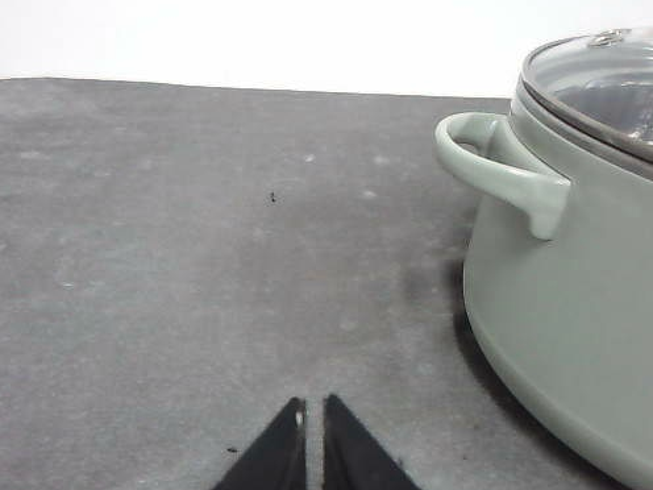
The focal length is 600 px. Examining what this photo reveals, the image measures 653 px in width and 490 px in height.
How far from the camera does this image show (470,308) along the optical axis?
0.973 ft

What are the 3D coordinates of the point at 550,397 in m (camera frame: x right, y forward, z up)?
(0.092, 0.243, -0.062)

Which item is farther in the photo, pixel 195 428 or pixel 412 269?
pixel 412 269

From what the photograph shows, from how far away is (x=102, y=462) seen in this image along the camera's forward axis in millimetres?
248

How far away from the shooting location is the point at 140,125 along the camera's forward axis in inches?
23.39

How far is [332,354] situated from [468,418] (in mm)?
76

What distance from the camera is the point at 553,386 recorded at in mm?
241

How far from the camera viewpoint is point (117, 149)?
0.539 m

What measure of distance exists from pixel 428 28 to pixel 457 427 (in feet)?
1.782

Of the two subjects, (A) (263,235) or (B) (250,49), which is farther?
(B) (250,49)

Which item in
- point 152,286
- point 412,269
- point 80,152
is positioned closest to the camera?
point 152,286

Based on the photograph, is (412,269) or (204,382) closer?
(204,382)

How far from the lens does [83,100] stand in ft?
2.139

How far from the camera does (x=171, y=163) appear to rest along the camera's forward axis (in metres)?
0.519

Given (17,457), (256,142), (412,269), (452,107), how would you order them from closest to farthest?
(17,457) → (412,269) → (256,142) → (452,107)

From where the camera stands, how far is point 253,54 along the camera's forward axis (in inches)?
27.81

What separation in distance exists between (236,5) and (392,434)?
556 millimetres

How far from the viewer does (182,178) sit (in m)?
0.495

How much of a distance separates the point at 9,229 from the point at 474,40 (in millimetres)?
542

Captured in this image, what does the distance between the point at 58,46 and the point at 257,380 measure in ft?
1.842

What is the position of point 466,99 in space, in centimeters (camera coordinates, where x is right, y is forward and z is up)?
(16.8, 72.7, 17.4)

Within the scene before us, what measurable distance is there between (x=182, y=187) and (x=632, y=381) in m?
0.362

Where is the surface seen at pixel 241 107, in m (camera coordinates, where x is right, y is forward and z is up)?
(-0.093, 0.661, 0.150)
